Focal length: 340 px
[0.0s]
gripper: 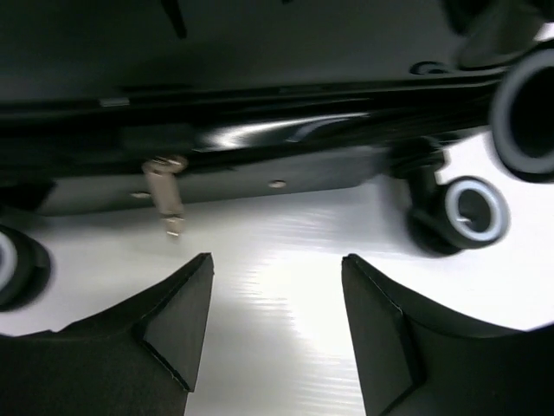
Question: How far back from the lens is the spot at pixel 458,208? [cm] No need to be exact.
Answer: Approximately 24 centimeters

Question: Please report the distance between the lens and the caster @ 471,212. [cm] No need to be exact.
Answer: Approximately 25 centimeters

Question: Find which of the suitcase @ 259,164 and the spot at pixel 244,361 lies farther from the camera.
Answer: The spot at pixel 244,361

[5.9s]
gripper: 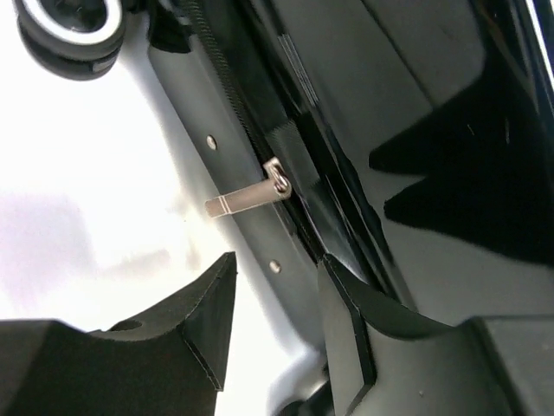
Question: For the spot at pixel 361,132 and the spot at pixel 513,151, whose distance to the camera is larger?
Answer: The spot at pixel 361,132

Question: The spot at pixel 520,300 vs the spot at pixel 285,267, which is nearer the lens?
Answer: The spot at pixel 520,300

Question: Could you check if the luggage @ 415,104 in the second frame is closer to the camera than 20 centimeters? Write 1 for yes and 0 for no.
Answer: 1

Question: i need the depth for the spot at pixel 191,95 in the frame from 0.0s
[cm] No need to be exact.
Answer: Approximately 15 centimeters

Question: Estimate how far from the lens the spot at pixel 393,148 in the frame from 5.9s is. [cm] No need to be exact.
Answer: Approximately 13 centimeters

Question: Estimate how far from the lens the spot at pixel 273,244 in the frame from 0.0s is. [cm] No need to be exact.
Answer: Approximately 27 centimeters

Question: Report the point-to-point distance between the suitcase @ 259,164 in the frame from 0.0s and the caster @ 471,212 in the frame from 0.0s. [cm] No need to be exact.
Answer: Approximately 17 centimeters

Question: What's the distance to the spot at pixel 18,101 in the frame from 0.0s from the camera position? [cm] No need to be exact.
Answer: Approximately 13 centimeters

